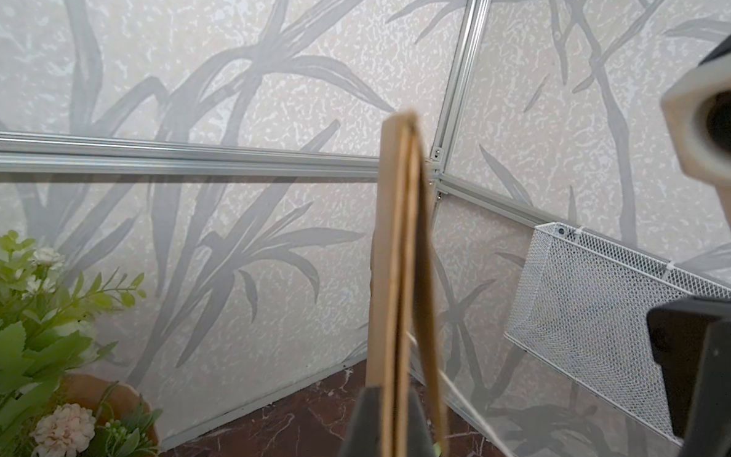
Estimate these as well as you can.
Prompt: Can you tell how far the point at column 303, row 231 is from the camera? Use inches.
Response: 27.8 in

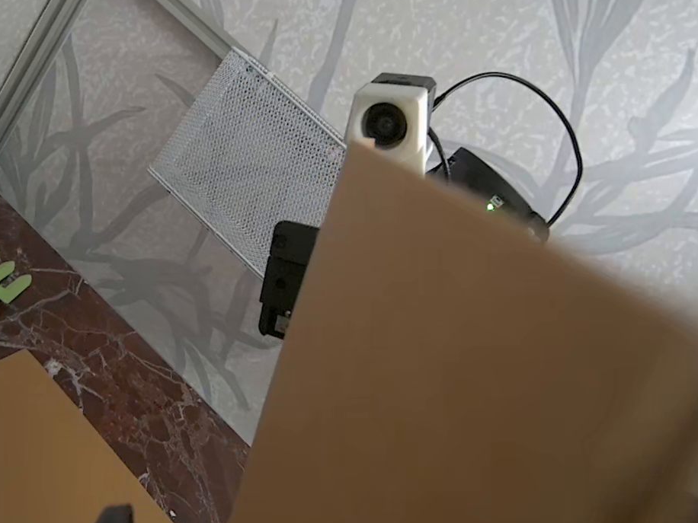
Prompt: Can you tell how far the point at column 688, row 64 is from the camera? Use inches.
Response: 27.7 in

